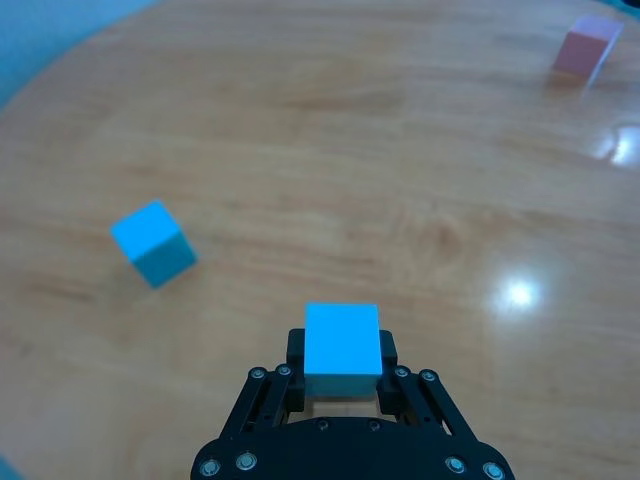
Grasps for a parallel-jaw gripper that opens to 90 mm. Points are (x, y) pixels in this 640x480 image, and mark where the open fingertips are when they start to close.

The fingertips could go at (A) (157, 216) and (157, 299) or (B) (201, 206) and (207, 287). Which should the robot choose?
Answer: A

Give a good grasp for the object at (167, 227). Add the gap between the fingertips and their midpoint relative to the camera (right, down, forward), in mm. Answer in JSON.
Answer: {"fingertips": [[119, 279], [200, 229]], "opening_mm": 54, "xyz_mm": [-90, 6, 230]}

